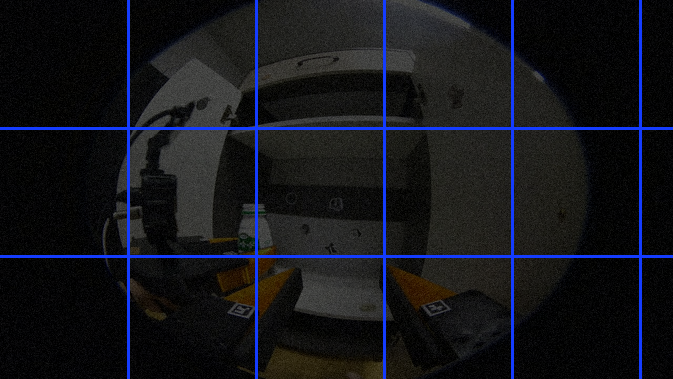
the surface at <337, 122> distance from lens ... 31.5 centimetres
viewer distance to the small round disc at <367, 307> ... 28.7 centimetres
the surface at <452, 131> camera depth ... 16.6 centimetres
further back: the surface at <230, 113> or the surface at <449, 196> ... the surface at <230, 113>
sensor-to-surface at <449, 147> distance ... 18.2 centimetres
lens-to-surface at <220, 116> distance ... 30.0 centimetres
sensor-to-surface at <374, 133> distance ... 35.1 centimetres
